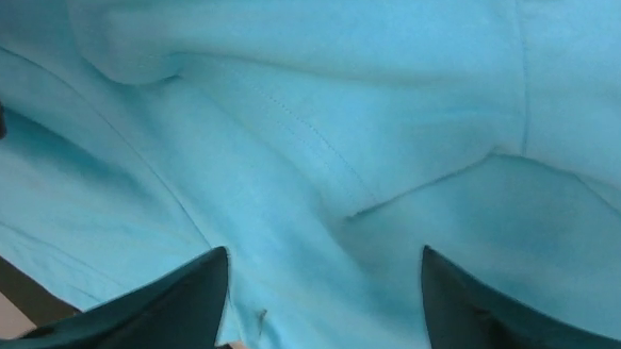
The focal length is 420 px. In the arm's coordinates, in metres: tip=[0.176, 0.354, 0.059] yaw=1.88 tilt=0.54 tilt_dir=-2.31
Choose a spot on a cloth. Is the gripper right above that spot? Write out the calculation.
Cloth: pixel (323, 116)
Where the gripper would land: (356, 206)
Error right in the image ~ -0.014 m
Error up in the image ~ 0.040 m
Image right, in the arm's axes = (cos(yaw), sin(yaw)) = (cos(1.88), sin(1.88)) = (-0.304, 0.953)
Image up, in the arm's axes = (-sin(yaw), cos(yaw)) = (-0.953, -0.304)
Move = error right * image right + error up * image up = -0.014 * (-0.304, 0.953) + 0.040 * (-0.953, -0.304) = (-0.034, -0.026) m
Target = tip + move = (0.176, 0.354) + (-0.034, -0.026) = (0.142, 0.328) m
Length of the move = sqrt((-0.034)**2 + (-0.026)**2) = 0.043 m
Lined up (within 0.02 m)? 0.043 >= 0.02, so no
